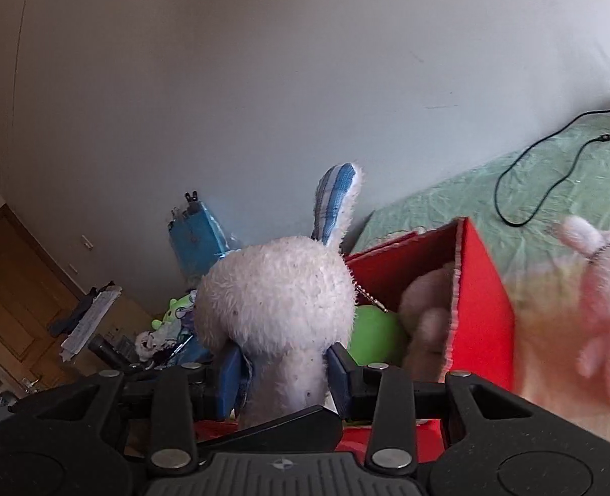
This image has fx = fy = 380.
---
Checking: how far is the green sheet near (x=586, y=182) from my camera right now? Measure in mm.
Along the camera's viewing axis, the green sheet near (x=586, y=182) is 378mm out.

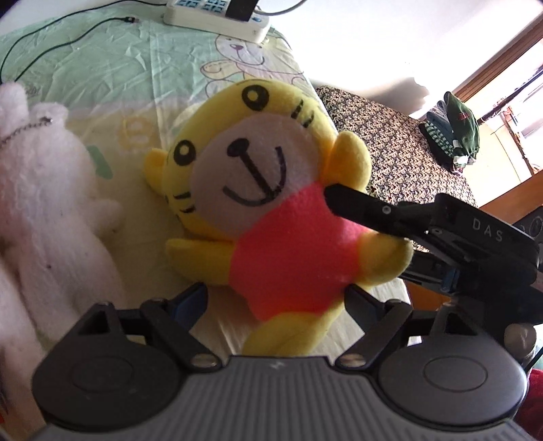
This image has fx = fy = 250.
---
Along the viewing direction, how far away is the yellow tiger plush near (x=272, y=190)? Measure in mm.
Measured from the camera, the yellow tiger plush near (x=272, y=190) is 131mm away.

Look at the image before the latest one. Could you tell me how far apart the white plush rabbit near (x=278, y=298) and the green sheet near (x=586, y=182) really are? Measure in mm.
The vector from the white plush rabbit near (x=278, y=298) to the green sheet near (x=586, y=182) has a length of 455mm.

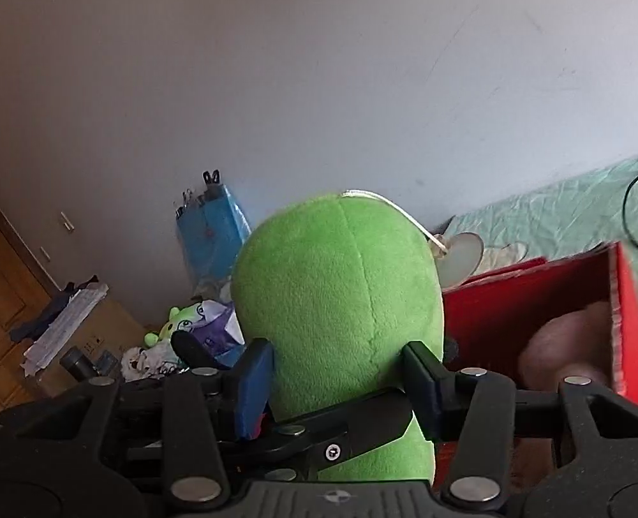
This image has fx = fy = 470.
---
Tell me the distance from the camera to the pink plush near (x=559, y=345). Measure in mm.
The pink plush near (x=559, y=345) is at a depth of 233mm.

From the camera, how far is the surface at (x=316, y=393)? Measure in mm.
The scene depth at the surface at (x=316, y=393) is 135mm.

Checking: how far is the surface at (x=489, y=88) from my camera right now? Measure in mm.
The distance between the lens and the surface at (x=489, y=88) is 585mm.

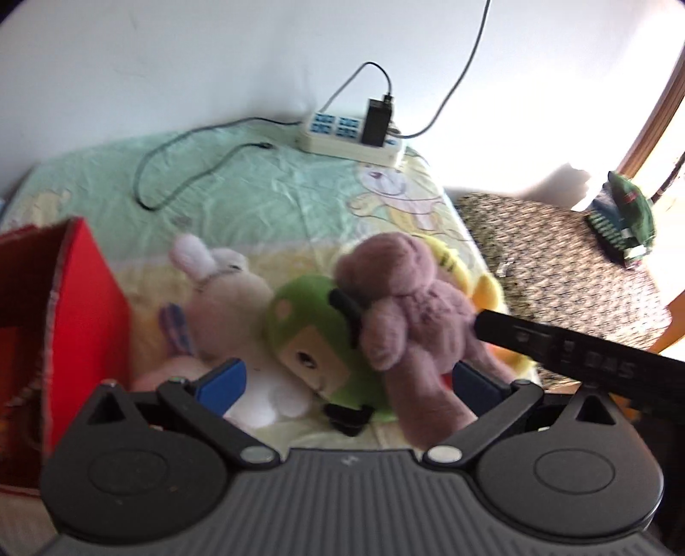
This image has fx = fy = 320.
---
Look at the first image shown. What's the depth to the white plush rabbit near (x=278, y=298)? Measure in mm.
The white plush rabbit near (x=278, y=298) lies at roughly 133mm from the camera.

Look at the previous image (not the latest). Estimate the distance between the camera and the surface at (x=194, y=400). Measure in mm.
From where the picture was taken, the surface at (x=194, y=400) is about 84mm away.

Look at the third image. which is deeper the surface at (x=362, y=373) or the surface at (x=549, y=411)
Comparing the surface at (x=362, y=373) with the surface at (x=549, y=411), the object at greater depth is the surface at (x=362, y=373).

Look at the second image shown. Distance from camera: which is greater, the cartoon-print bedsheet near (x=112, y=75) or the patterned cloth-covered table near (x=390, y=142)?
Of the cartoon-print bedsheet near (x=112, y=75) and the patterned cloth-covered table near (x=390, y=142), the one sitting further away is the patterned cloth-covered table.

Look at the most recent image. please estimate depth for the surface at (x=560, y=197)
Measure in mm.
The surface at (x=560, y=197) lies at roughly 869mm from the camera.

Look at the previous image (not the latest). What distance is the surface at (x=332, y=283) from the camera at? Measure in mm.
The z-distance from the camera to the surface at (x=332, y=283) is 136mm.

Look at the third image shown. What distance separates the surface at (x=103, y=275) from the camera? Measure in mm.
From the lens, the surface at (x=103, y=275) is about 1793mm away.

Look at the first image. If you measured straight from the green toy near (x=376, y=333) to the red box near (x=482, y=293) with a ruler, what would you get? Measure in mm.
Measured point to point, the green toy near (x=376, y=333) and the red box near (x=482, y=293) are 91mm apart.

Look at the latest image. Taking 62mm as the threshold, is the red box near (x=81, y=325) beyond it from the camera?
yes

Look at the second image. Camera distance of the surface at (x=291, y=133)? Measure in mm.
As far as I can tell, the surface at (x=291, y=133) is 129mm from the camera.

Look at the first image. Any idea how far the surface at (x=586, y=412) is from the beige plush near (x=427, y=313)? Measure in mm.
In the real scene, the surface at (x=586, y=412) and the beige plush near (x=427, y=313) are separated by 155mm, point to point.

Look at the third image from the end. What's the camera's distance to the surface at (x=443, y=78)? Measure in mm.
The estimated depth of the surface at (x=443, y=78) from the camera is 706mm.

